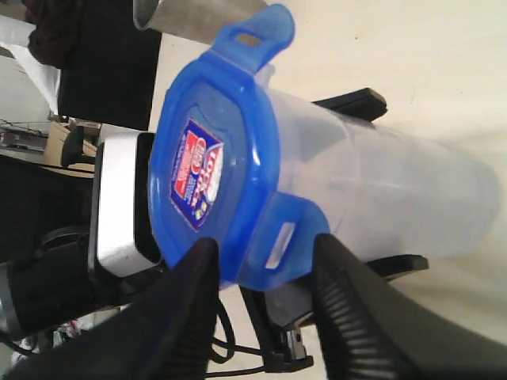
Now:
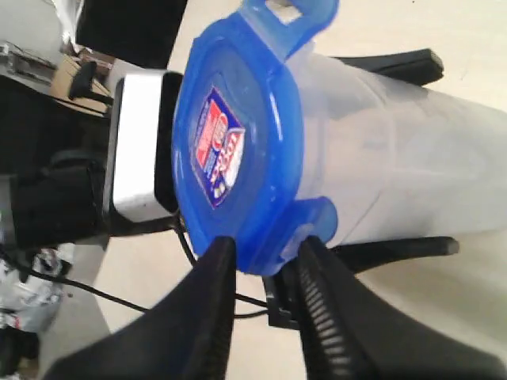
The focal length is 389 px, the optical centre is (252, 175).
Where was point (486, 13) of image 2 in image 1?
[421, 39]
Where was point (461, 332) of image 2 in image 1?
hidden
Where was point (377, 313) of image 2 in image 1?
on the gripper
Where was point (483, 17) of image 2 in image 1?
[419, 43]
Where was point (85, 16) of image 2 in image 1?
[63, 89]
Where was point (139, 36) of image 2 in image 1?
[118, 97]
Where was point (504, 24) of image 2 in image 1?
[439, 47]
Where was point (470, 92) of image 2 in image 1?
[420, 114]
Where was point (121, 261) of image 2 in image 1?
hidden
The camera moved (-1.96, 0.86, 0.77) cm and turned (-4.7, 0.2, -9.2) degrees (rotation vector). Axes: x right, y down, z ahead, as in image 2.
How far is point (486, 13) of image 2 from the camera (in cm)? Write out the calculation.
Same point in image 1: (421, 39)
Lens distortion: small
With the camera's turn undone = (421, 39) rotated by (4.7, -0.2, 9.2) degrees = (447, 32)
Parallax in x = 447 - 486 = -39 px
Pixels from centre = 447 - 252 = 195 px
Depth = (focal length * move right - pixels from centre * move ahead) / parallax = (389 * (-1.96) - 195 * 0.77) / (-39) = (-762.44 - 150.15) / (-39) = -912.59 / (-39) = 23.4 cm
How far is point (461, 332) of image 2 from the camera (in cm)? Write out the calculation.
Same point in image 1: hidden, so can't triangulate
Depth by eye ~ 21.8 cm
